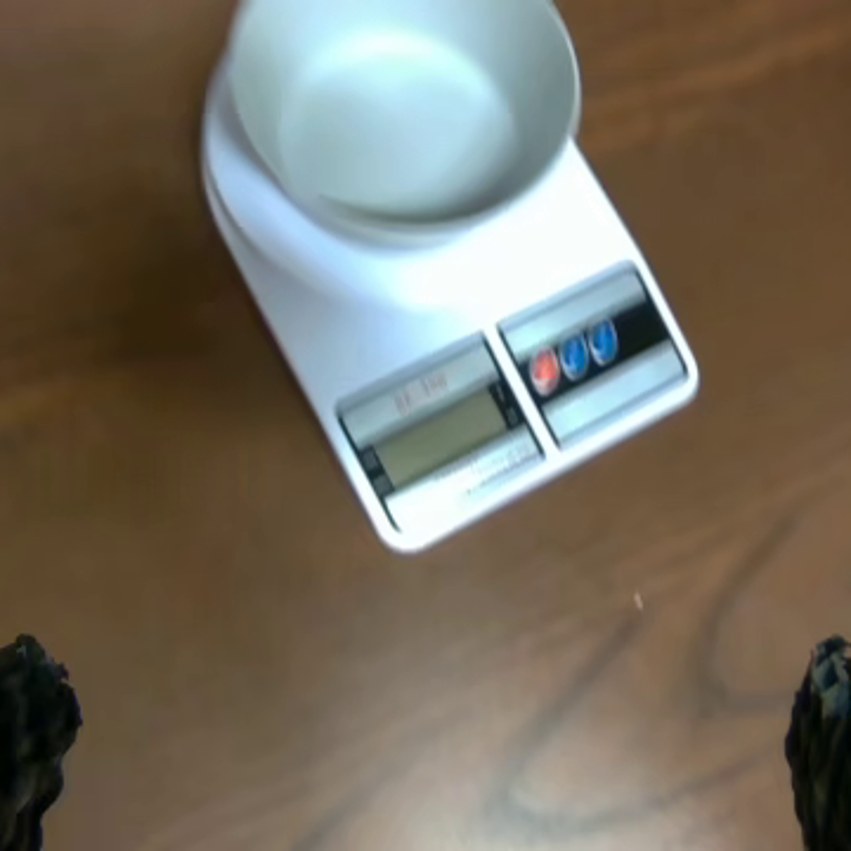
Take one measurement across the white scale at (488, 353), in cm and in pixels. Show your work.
Physical span: about 15.0 cm
Edge pixels: (275, 334), (590, 170)
Span in pixels = sqrt((590 - 275)^2 + (334 - 170)^2) = 355 px
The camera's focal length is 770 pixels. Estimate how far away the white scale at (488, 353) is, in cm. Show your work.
Depth = focal length * physical span / span in pixels = 770 * 15.0 / 355 = 32.5 cm
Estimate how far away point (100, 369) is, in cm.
30.8
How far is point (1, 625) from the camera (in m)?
0.284
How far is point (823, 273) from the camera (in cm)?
36.1
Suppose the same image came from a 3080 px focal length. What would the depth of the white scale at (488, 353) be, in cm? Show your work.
Depth = focal length * physical span / span in pixels = 3080 * 15.0 / 355 = 130.1 cm
